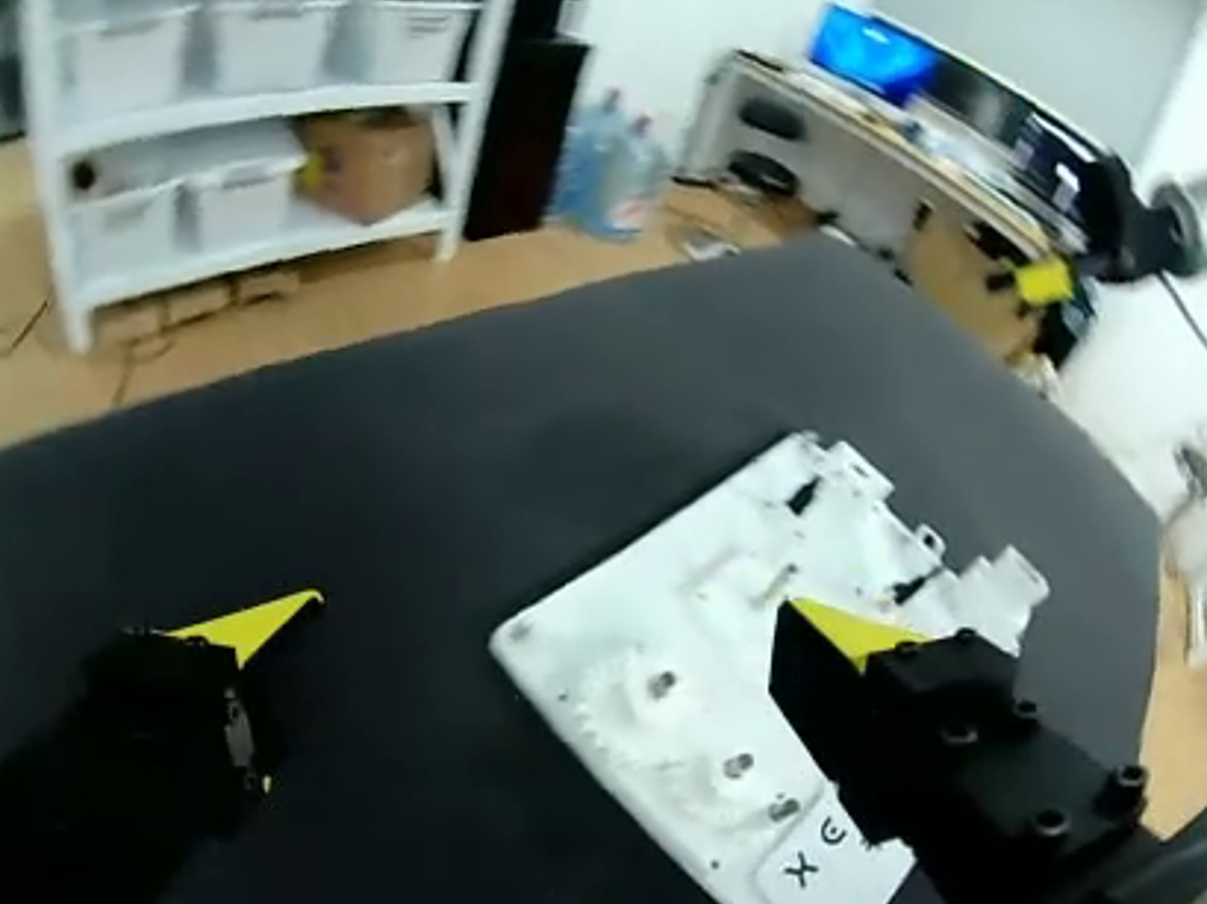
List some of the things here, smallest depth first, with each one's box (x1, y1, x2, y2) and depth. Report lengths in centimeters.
- white storage bin: [65, 6, 194, 115], 98.6 cm
- white storage bin: [209, 0, 344, 94], 111.5 cm
- white metal shelf: [47, 82, 477, 156], 113.1 cm
- white storage bin: [71, 186, 180, 277], 117.2 cm
- white storage bin: [174, 121, 306, 250], 129.6 cm
- cardboard box: [297, 109, 436, 224], 148.3 cm
- white metal shelf: [79, 197, 453, 309], 150.9 cm
- blue water bottle: [548, 88, 621, 221], 204.6 cm
- computer monitor: [810, 6, 939, 106], 237.7 cm
- white desk: [683, 50, 1080, 259], 262.3 cm

